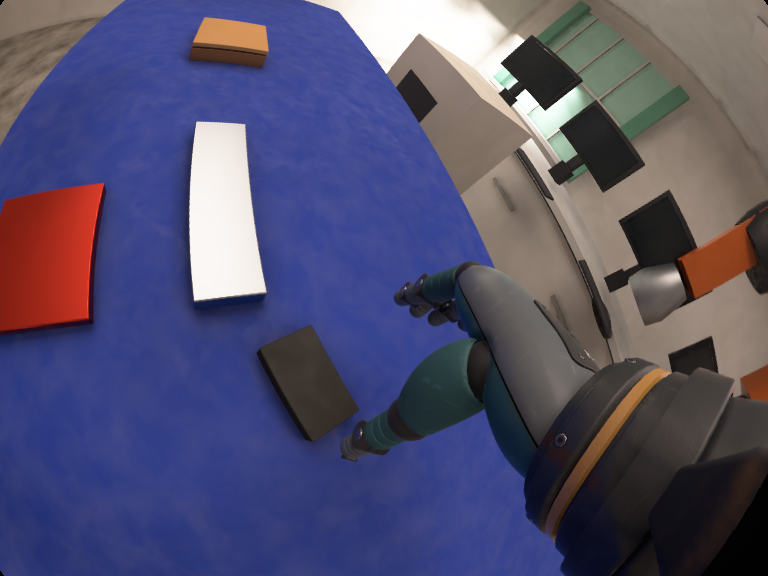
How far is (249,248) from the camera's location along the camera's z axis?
270mm

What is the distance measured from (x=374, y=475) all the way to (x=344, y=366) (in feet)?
0.42

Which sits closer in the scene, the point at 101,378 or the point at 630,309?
the point at 101,378

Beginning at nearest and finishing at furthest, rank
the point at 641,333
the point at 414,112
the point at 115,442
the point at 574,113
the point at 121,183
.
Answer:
the point at 115,442
the point at 121,183
the point at 414,112
the point at 641,333
the point at 574,113

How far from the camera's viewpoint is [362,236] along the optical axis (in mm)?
398

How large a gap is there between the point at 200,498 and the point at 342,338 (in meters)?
0.23

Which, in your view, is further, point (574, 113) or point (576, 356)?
point (574, 113)

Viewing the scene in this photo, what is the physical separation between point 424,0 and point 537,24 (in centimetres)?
177.4

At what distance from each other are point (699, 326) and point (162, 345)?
12.948 ft

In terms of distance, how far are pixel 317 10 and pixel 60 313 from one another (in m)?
1.37

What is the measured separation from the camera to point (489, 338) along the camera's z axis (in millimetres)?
93

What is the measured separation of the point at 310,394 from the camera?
0.25 m

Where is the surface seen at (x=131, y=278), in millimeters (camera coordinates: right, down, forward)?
(-250, -9, 207)

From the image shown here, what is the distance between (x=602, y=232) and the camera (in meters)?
2.64

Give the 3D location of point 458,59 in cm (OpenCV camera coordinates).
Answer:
(35.9, -110.2, 104.7)

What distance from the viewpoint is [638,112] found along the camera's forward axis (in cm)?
187.3

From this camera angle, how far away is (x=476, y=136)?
99.6cm

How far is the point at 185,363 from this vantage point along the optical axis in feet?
0.70

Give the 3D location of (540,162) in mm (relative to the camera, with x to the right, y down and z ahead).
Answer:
(1166, -935, 1782)

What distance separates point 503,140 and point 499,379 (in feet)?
4.20

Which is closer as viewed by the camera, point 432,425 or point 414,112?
point 432,425

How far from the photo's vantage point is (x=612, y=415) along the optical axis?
0.04 m

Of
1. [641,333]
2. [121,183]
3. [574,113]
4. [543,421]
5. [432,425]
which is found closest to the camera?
[543,421]
